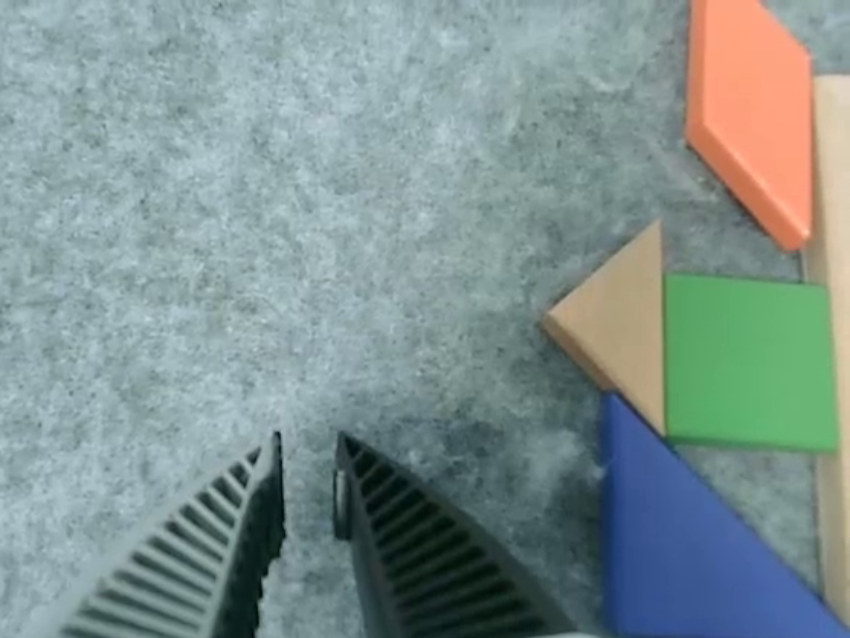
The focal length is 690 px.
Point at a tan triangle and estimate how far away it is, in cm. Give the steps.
Position in the image: (621, 321)
Edges: (544, 328), (663, 327)
Size in pixels = sqrt((663 - 544)**2 + (328 - 327)**2) = 119 px
Physical size ~ 2.4 cm
Depth = focal length * physical size / size in pixels = 690 * 2.4 / 119 = 13.9 cm
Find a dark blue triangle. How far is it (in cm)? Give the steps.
Position in the image: (682, 534)
Edges: (616, 631), (735, 512)
Size in pixels = sqrt((735 - 616)**2 + (631 - 512)**2) = 168 px
Physical size ~ 3.4 cm
Depth = focal length * physical size / size in pixels = 690 * 3.4 / 168 = 14.0 cm
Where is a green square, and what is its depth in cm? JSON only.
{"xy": [746, 360], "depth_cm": 14.3}
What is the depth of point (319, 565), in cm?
14.7
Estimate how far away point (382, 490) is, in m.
0.113
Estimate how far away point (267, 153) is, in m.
0.167
